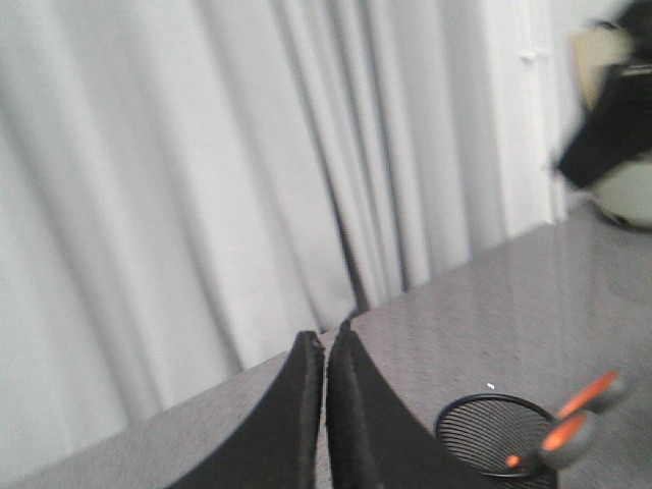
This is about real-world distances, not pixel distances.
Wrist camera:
The straight-line distance between the point at 385,230 and the point at 403,365 is nine inches.
Of the curtain at 204,182 and the scissors at 581,418, the one in front from the camera's view is the scissors.
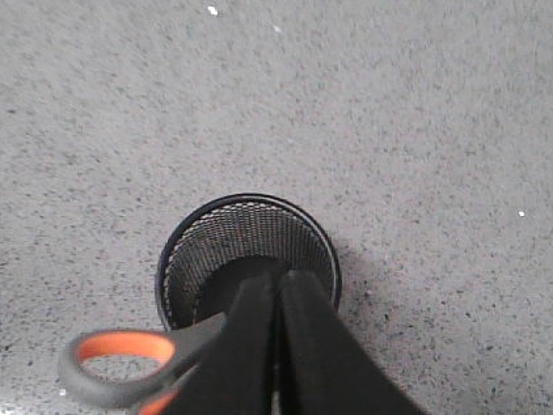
The straight-line distance between the bucket at 250,252 and the point at 43,50 is ten inches.
Of the point at 279,151 and the bucket at 250,252, the one in front from the camera's view is the bucket at 250,252.
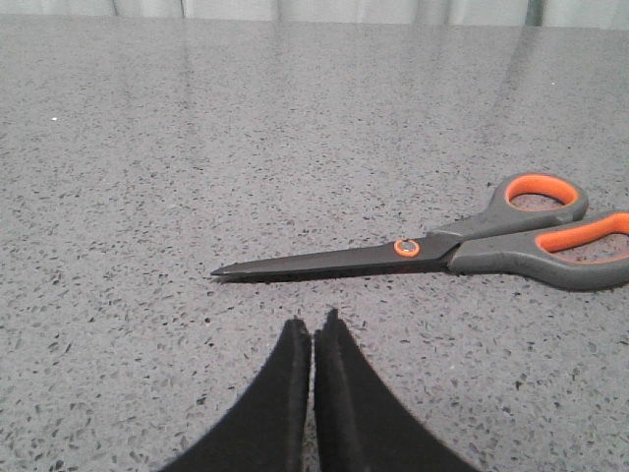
The straight-line distance between the scissors at 463,249 and the point at 571,133 is seven inches.
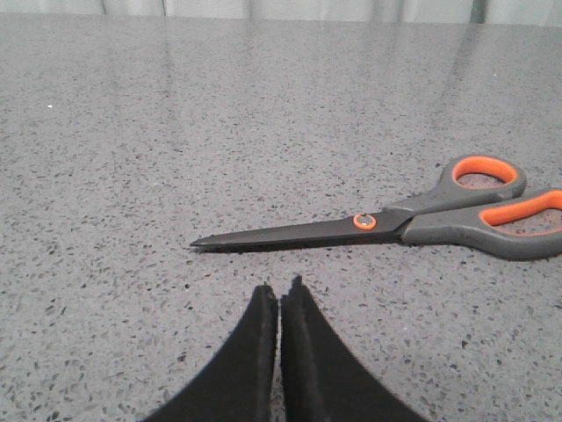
The straight-line distance between the scissors at 395,224 and the point at 345,147 is four inches.
